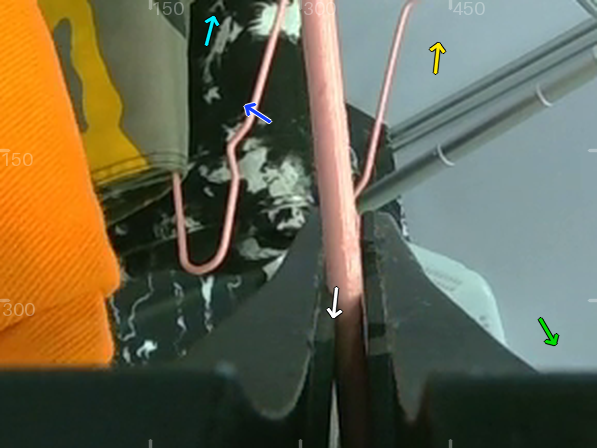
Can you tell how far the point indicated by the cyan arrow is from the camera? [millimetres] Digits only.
630
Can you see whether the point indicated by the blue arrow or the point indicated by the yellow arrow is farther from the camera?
point indicated by the yellow arrow
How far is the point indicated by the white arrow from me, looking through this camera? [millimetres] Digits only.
100
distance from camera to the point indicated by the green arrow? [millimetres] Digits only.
1004
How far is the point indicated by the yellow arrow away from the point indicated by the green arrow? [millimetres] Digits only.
420
